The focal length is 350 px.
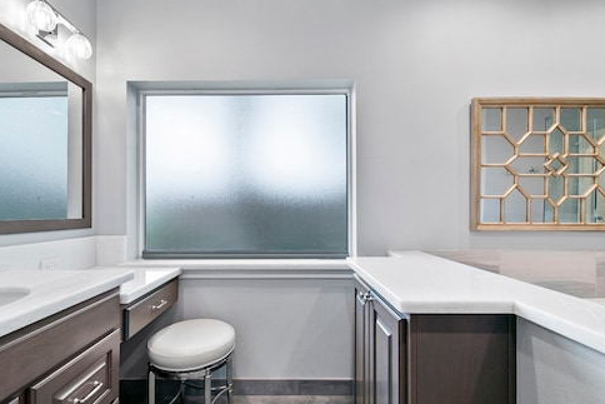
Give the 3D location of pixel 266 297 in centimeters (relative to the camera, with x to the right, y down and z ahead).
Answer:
(-23, 59, 215)

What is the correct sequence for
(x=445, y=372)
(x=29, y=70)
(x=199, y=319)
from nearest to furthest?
(x=445, y=372) < (x=29, y=70) < (x=199, y=319)

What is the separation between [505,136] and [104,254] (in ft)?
8.37

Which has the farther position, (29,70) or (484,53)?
(484,53)

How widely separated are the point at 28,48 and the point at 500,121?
256 cm

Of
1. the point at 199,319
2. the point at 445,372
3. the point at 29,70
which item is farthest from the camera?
the point at 199,319

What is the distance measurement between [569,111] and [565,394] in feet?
6.44

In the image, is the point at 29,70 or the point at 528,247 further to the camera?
the point at 528,247

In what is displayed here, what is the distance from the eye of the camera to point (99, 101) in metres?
2.12

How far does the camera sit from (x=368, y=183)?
2.20 meters

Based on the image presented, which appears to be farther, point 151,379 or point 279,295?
point 279,295

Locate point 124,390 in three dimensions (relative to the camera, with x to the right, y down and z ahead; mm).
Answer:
(-1092, 1154, 2044)

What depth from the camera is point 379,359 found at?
1317mm

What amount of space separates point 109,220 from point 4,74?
0.95m

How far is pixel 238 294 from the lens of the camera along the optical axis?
7.02 ft

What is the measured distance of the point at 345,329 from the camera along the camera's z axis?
7.06 feet

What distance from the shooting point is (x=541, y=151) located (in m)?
2.22

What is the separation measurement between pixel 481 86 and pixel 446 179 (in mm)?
603

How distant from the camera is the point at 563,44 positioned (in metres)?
2.24

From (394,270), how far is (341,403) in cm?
107

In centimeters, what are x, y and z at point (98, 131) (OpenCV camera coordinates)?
(-128, -43, 212)

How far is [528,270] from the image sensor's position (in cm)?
217

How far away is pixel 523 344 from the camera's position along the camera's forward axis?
3.32 ft
